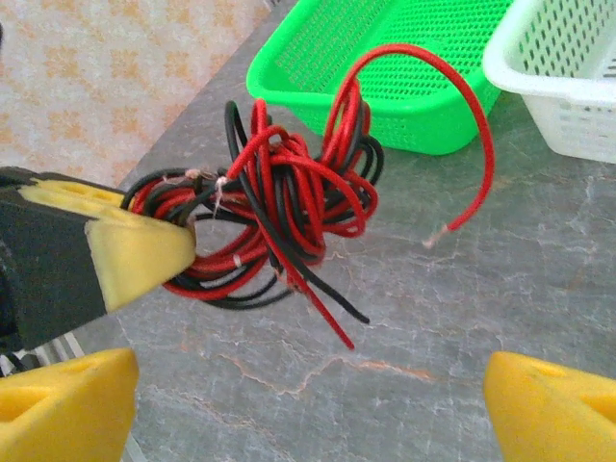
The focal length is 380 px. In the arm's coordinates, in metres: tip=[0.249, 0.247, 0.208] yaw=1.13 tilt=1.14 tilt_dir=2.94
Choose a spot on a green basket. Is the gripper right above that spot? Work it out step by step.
Green basket: at (420, 113)
Going straight down, the gripper lands at: (452, 448)
Offset right in the picture ≈ 0.035 m (measured in the arm's xy plane; from this camera angle, the point appears left of the landing spot)
Offset up in the picture ≈ 0.196 m
Picture right, in the arm's axes = (cos(yaw), sin(yaw)) = (cos(1.13), sin(1.13)) = (0.427, 0.904)
Picture up, in the arm's axes = (-sin(yaw), cos(yaw)) = (-0.904, 0.427)
Move = offset right · picture right + offset up · picture up = 0.035 · (0.427, 0.904) + 0.196 · (-0.904, 0.427) = (-0.162, 0.115) m
Goal = tip + move = (0.249, 0.247) + (-0.162, 0.115) = (0.087, 0.362) m
Length of the move = √((-0.162)² + 0.115²) = 0.199 m
Lined up (within 0.02 m)? 0.199 ≥ 0.02, so no
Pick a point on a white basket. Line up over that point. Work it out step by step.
White basket: at (551, 50)
Going straight down, the gripper lands at: (452, 448)
Offset right in the picture ≈ 0.135 m
Offset up in the picture ≈ 0.247 m
Picture right, in the arm's axes = (cos(yaw), sin(yaw)) = (cos(1.13), sin(1.13)) = (0.427, 0.904)
Picture up, in the arm's axes = (-sin(yaw), cos(yaw)) = (-0.904, 0.427)
Move = offset right · picture right + offset up · picture up = 0.135 · (0.427, 0.904) + 0.247 · (-0.904, 0.427) = (-0.166, 0.228) m
Goal = tip + move = (0.249, 0.247) + (-0.166, 0.228) = (0.083, 0.475) m
Length of the move = √((-0.166)² + 0.228²) = 0.282 m
Lined up before the move (within 0.02 m)? 0.282 ≥ 0.02, so no
